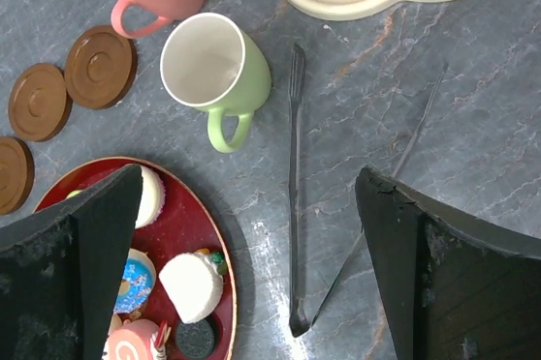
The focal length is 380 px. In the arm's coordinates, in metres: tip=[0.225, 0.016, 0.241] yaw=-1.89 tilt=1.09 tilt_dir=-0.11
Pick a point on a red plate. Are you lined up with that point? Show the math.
Red plate: at (183, 229)
Spot straight below the gripper: (340, 185)
Error right in the image ≈ -0.170 m
Error up in the image ≈ -0.044 m
Image right, in the arm's axes = (cos(yaw), sin(yaw)) = (cos(-1.89), sin(-1.89)) = (-0.314, -0.949)
Image up, in the arm's axes = (-sin(yaw), cos(yaw)) = (0.949, -0.314)
Move = error right · image right + error up · image up = -0.170 · (-0.314, -0.949) + (-0.044) · (0.949, -0.314) = (0.012, 0.175) m
New position = tip + move = (0.225, 0.016) + (0.012, 0.175) = (0.237, 0.191) m
Length of the move = √(0.012² + 0.175²) = 0.175 m
Lined up (within 0.02 m)? 0.175 ≥ 0.02, so no
